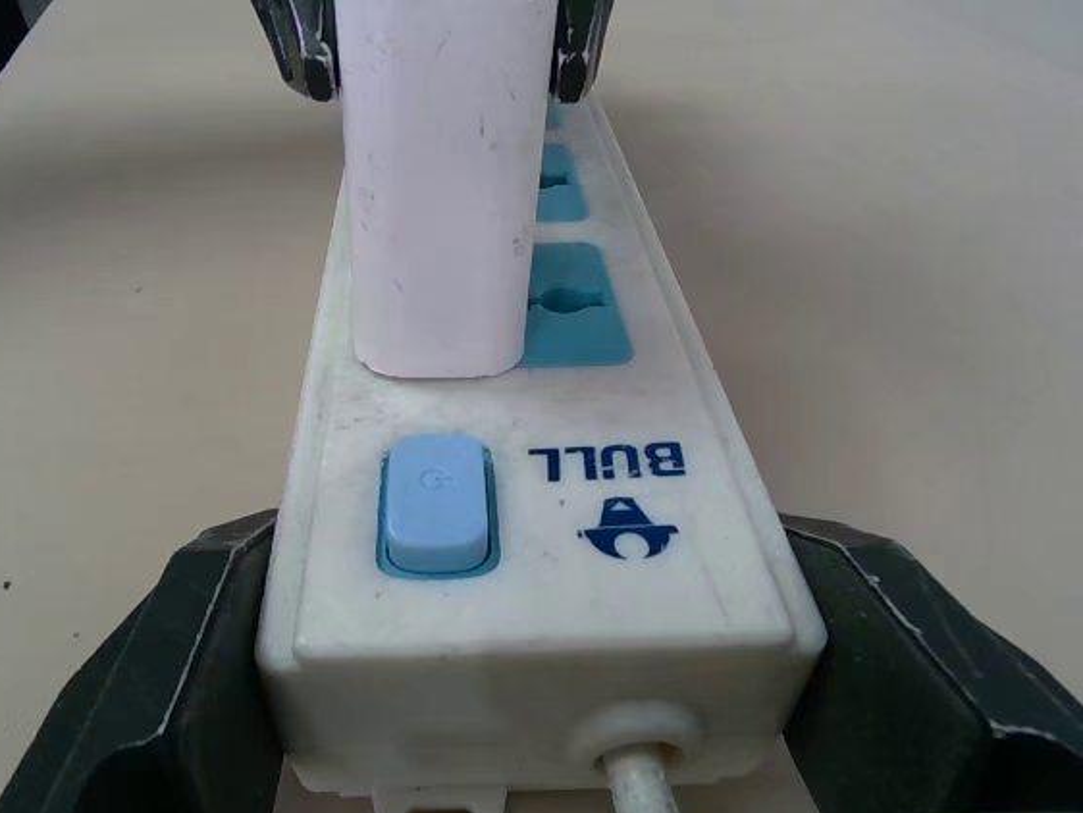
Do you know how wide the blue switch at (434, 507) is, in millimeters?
12 millimeters, roughly.
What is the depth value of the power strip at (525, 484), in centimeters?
Estimated at 8.4 centimeters.
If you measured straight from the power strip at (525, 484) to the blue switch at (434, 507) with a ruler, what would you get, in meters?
Around 0.012 meters.
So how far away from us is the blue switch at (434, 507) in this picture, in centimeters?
Roughly 7.8 centimeters from the viewpoint.
